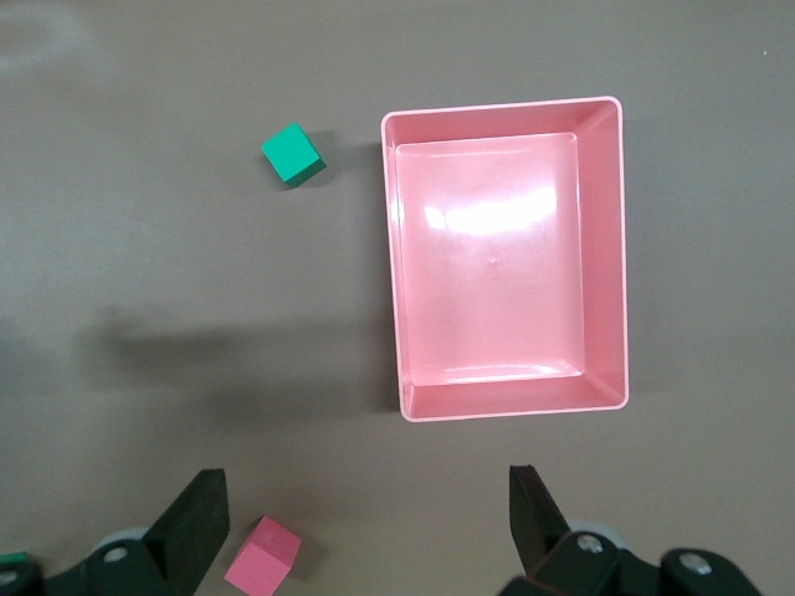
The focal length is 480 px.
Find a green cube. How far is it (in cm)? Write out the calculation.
Pixel: (291, 152)
Endpoints: (277, 133), (308, 178)
Size in pixels = √((308 − 277)² + (178 − 133)²) = 55 px
Real size ≈ 5.8 cm
Distance from the camera = focal length × real size / size in pixels = 480 × 5.8 / 55 = 50.6 cm
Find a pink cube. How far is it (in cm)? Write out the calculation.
Pixel: (263, 561)
Endpoints: (242, 545), (286, 574)
Size in pixels = √((286 − 242)² + (574 − 545)²) = 53 px
Real size ≈ 6.3 cm
Distance from the camera = focal length × real size / size in pixels = 480 × 6.3 / 53 = 57.1 cm
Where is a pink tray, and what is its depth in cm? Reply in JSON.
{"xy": [506, 193], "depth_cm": 57.4}
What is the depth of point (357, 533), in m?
0.628
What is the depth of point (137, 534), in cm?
63.6
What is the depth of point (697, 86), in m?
0.554
